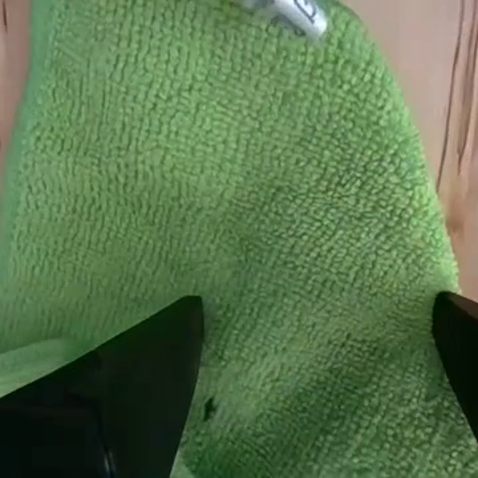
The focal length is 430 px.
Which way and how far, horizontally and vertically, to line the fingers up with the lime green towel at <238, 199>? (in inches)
left: 0.8 in, up: 1.1 in
